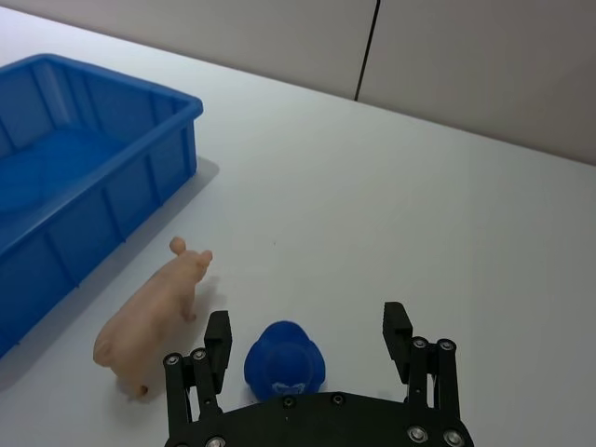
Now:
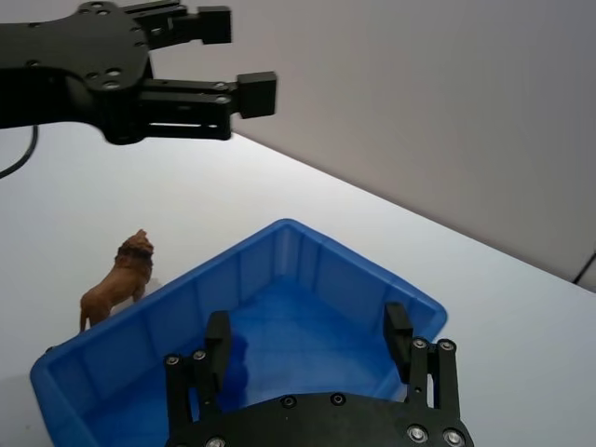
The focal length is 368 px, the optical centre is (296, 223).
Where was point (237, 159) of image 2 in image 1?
[15, 35]
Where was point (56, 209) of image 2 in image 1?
out of view
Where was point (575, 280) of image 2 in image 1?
[354, 96]
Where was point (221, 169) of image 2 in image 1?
out of view
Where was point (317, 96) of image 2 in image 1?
out of view
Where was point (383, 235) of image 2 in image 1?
[183, 84]
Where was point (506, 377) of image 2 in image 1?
[282, 165]
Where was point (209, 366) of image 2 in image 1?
on the gripper
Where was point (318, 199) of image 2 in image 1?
[116, 63]
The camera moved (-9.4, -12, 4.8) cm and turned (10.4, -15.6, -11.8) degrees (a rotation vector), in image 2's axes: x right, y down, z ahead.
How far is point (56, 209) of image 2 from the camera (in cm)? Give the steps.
Match in image 1: out of view, so can't triangulate
Depth by eye ≈ 47.5 cm
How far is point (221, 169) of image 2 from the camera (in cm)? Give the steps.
Match in image 1: out of view, so can't triangulate
Depth by eye ≈ 58.3 cm
